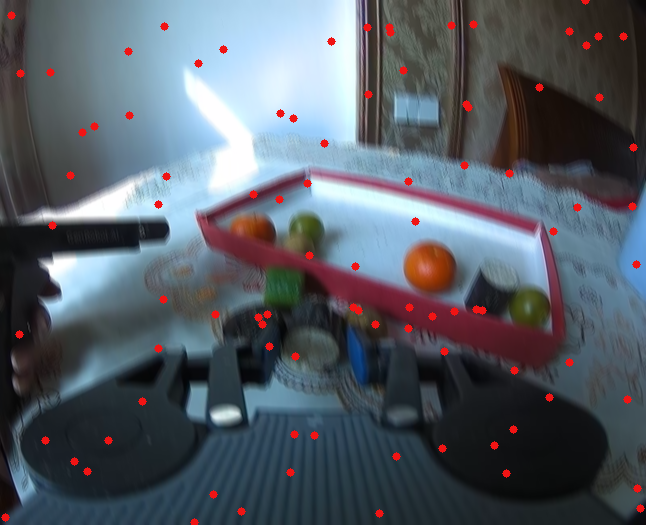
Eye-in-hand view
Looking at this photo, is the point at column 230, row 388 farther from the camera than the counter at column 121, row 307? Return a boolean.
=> false
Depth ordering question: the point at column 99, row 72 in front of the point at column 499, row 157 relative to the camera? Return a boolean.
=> true
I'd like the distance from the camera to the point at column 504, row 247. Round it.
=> ~0.28 metres
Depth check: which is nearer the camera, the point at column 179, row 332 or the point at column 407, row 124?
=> the point at column 179, row 332
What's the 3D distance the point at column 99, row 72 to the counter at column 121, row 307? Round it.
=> ~1.00 metres
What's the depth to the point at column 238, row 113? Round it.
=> ~0.88 metres
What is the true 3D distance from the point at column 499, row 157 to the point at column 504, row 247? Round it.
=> ~1.02 metres
